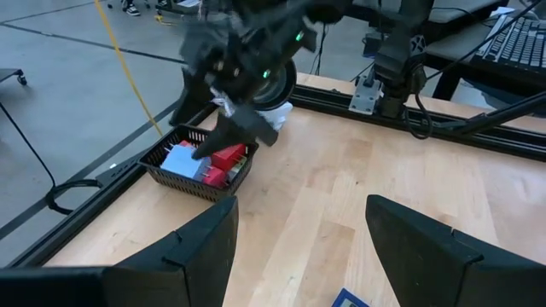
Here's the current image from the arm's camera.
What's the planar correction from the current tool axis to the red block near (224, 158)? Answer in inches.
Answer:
left 3.4 inches / down 3.4 inches
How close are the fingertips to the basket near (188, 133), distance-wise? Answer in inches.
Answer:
approximately 16.2 inches
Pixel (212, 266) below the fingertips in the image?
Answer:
yes
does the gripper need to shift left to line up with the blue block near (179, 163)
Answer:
yes
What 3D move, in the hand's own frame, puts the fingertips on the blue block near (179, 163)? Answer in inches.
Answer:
left 5.9 inches / down 3.6 inches / forward 10.9 inches
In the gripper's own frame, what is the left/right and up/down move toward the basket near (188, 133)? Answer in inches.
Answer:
left 6.4 inches / down 2.8 inches
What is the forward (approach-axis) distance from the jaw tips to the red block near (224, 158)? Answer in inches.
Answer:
approximately 11.3 inches
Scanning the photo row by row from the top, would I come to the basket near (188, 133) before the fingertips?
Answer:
yes
